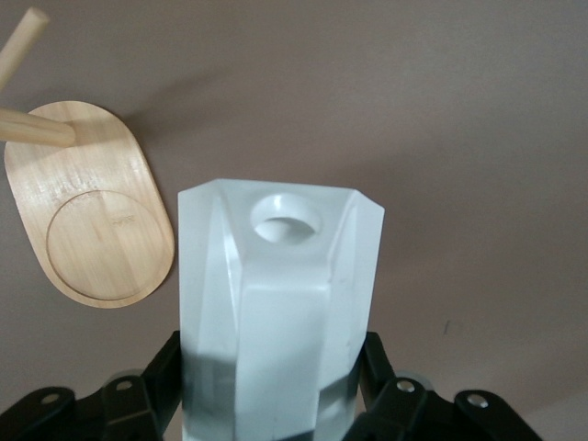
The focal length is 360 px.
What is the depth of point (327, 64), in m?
0.39
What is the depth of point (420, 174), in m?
0.43
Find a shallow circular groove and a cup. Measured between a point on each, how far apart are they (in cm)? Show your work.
Shallow circular groove: pixel (108, 243), depth ≈ 38.0 cm
Cup: pixel (279, 312), depth ≈ 11.3 cm
Offset in the image plane ≈ 19.6 cm
Depth offset = 38.0 − 11.3 = 26.7 cm
Total distance = √(offset in the image plane² + depth offset²) = √(19.6² + 26.7²) = 33.1 cm
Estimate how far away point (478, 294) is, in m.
0.47
